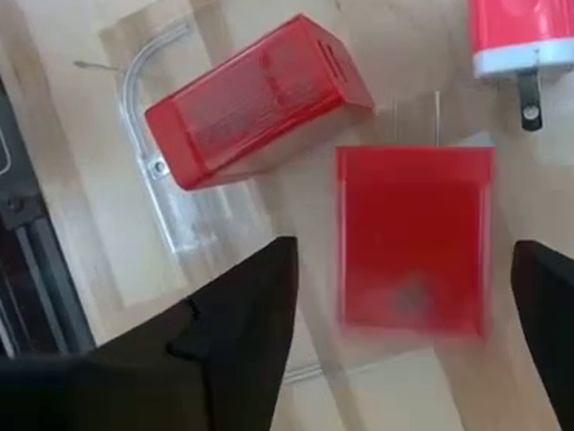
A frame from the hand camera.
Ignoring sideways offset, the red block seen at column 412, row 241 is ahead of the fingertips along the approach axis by 3 cm.
